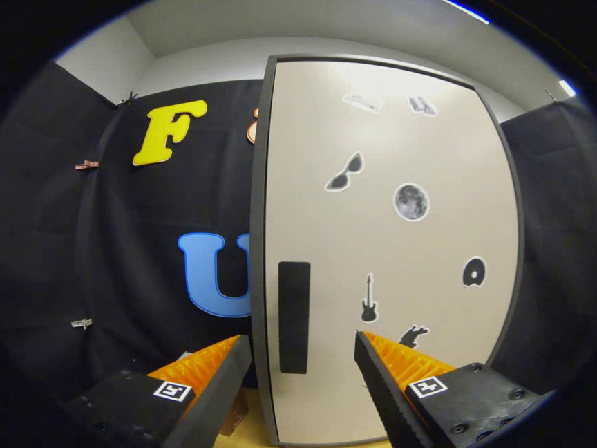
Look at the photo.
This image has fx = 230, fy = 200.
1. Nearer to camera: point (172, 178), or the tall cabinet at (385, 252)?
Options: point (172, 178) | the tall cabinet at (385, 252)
the tall cabinet at (385, 252)
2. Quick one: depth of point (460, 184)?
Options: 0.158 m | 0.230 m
0.230 m
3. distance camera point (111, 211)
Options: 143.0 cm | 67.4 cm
67.4 cm
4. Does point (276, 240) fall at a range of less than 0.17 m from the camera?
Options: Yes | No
No
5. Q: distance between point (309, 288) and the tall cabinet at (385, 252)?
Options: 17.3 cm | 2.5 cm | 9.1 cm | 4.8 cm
9.1 cm
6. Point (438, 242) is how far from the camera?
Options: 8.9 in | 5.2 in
8.9 in
